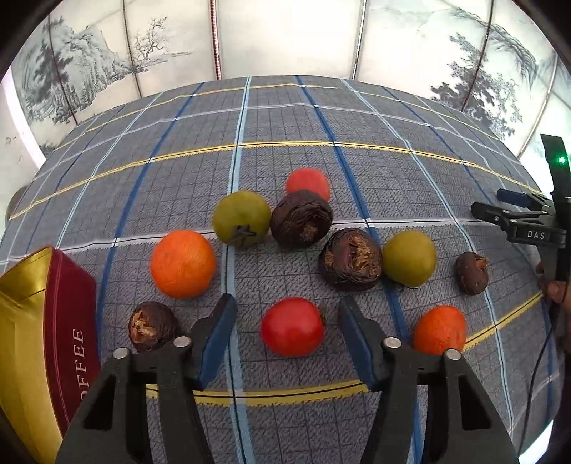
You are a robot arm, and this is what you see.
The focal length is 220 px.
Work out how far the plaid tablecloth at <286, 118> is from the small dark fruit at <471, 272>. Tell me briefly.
262 millimeters
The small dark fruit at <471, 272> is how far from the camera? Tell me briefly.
About 119 millimeters.
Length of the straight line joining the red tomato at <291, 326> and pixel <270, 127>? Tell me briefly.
Somewhere around 223 millimeters.
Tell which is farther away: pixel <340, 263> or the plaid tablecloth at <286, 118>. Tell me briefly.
Looks like the plaid tablecloth at <286, 118>.
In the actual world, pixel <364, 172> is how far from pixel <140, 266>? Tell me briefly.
Approximately 209 millimeters.
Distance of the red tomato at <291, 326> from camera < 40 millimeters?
No
